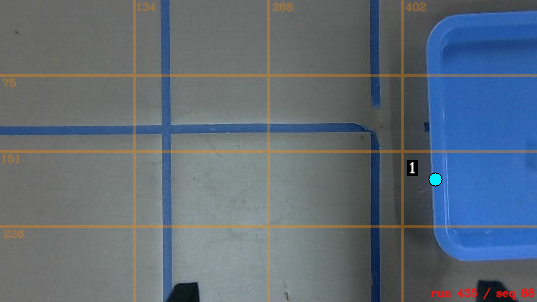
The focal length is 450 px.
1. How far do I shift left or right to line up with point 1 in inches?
right: 5.0 in
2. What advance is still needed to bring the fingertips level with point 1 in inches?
roughly 12.7 in
